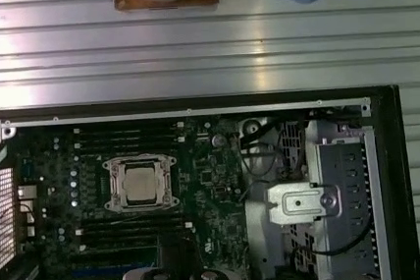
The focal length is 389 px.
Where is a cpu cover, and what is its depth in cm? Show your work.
Location: (117, 185)
Edges: (111, 185), (170, 180)
Span in pixels = sqrt((170 - 111)**2 + (185 - 180)**2) = 59 px
Actual span ~ 8.1 cm
Distance = focal length * actual span / span in pixels = 389 * 8.1 / 59 = 53.4 cm
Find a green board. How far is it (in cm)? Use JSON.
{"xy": [218, 183], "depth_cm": 54.5}
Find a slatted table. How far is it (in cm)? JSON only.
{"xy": [37, 1], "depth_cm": 59.2}
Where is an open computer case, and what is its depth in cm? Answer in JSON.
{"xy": [387, 149], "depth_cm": 40.0}
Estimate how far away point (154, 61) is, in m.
0.586
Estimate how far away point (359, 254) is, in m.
0.424
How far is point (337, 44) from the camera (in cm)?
59.1
